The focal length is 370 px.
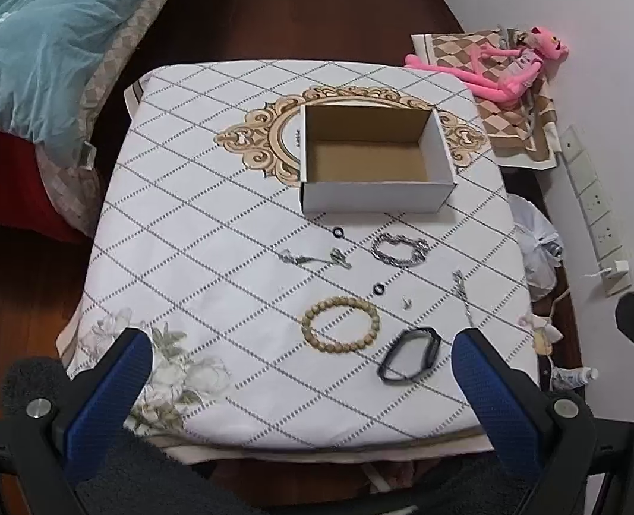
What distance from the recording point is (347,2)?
138.2 cm

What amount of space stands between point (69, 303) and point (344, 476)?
820mm

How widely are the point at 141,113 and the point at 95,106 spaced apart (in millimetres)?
161

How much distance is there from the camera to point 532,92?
32.75 inches

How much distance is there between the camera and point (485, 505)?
29.5 centimetres

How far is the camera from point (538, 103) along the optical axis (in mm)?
823

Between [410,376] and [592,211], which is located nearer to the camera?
[410,376]

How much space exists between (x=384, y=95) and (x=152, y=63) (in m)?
1.083

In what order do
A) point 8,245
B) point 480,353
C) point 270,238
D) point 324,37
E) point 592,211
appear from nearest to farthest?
1. point 480,353
2. point 270,238
3. point 592,211
4. point 8,245
5. point 324,37

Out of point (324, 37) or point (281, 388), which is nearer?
point (281, 388)

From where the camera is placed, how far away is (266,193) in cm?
46.0

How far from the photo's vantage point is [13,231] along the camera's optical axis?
87.4cm

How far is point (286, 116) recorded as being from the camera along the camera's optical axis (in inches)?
20.16

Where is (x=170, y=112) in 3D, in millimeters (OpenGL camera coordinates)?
(-229, 224, -505)

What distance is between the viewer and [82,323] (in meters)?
0.373

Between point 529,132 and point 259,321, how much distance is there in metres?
0.891

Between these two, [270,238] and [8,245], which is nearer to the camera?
[270,238]

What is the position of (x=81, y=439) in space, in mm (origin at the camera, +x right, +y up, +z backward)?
(-53, -44, -64)

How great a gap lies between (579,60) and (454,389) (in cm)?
87.3

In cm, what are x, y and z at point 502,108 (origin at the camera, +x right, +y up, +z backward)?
(53.0, 40.7, -87.0)

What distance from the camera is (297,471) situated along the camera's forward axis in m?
0.702

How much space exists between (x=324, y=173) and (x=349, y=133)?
0.232 feet

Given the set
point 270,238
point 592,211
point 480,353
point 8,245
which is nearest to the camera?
point 480,353
